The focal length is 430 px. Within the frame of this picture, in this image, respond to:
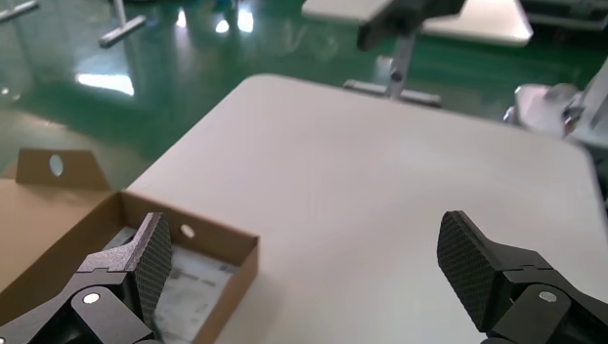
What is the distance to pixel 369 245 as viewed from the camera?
1.640 ft

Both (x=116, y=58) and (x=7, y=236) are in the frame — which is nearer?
(x=7, y=236)

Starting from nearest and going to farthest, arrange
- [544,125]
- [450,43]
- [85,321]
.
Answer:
[85,321] < [544,125] < [450,43]

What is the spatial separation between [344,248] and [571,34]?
140.09 inches

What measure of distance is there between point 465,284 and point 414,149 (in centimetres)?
55.5

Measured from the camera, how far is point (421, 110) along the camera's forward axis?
0.778 metres

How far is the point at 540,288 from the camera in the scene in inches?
4.28

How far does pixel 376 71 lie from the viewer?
2762 mm

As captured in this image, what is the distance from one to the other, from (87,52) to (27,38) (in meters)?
0.557

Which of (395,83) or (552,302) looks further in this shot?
(395,83)

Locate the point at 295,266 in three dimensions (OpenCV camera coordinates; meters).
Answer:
(-0.010, 0.105, 0.466)

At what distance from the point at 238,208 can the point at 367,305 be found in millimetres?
200

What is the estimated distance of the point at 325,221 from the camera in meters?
0.529

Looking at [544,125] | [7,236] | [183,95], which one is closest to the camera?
[7,236]

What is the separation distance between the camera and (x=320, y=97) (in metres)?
0.796

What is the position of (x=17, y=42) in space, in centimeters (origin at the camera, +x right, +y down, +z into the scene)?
(-203.9, -92.4, 292.0)

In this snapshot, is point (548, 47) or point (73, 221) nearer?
point (73, 221)

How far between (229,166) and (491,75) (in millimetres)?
2763

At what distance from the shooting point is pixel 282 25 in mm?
3401

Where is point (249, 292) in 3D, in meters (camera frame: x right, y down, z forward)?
(-0.057, 0.125, 0.432)

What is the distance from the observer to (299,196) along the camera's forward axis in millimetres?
562

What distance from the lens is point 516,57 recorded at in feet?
10.531

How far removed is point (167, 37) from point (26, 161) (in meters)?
2.857
